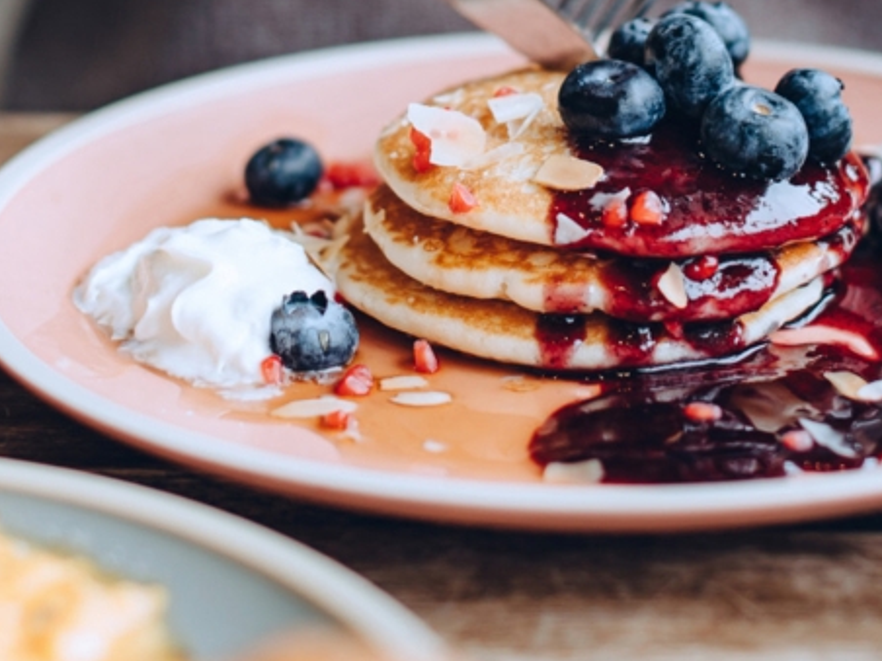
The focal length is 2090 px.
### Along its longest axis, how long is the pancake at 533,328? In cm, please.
About 8.4 cm

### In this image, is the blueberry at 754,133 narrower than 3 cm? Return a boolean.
True

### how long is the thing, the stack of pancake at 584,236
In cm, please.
About 9.0 cm

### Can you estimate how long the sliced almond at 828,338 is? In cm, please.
About 1.8 cm

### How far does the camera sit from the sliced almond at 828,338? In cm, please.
About 37.3 cm

